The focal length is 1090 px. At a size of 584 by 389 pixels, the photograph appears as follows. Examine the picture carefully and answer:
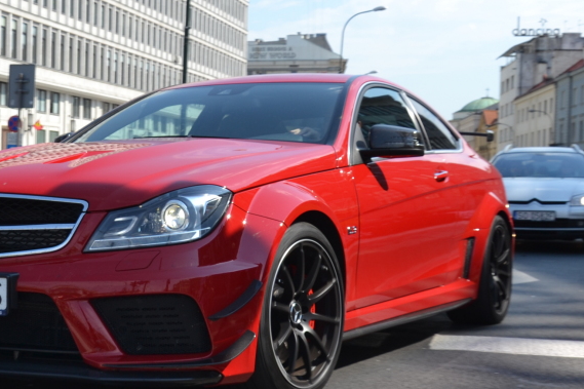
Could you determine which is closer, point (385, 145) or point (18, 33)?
point (385, 145)

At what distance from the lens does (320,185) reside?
4815mm

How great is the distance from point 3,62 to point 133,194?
64761mm

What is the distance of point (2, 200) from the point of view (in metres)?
4.15

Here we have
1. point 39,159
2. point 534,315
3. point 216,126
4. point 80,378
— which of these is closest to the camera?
point 80,378

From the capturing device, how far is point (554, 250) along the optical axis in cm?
1577

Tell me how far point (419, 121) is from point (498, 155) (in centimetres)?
1235

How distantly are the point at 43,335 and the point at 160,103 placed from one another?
2.27 m

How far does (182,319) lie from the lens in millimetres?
3935

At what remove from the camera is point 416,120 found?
21.3 feet

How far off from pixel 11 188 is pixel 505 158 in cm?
1361

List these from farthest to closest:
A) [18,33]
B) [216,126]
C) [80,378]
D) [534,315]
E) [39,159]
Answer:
[18,33] → [534,315] → [216,126] → [39,159] → [80,378]

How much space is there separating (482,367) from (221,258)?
7.28ft

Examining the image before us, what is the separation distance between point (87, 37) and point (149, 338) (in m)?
76.6

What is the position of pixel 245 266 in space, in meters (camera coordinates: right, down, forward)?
(-0.17, 0.27, 4.09)

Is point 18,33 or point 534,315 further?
point 18,33

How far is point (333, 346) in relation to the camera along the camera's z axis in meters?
4.78

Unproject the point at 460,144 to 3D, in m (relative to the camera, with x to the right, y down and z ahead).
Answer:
(1.07, -0.32, 7.17)

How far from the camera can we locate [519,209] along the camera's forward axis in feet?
49.8

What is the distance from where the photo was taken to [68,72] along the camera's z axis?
247 ft

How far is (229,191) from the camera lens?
165 inches

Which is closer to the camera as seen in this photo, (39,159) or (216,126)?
(39,159)

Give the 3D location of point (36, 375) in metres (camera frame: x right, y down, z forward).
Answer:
(-0.93, 0.66, 3.90)
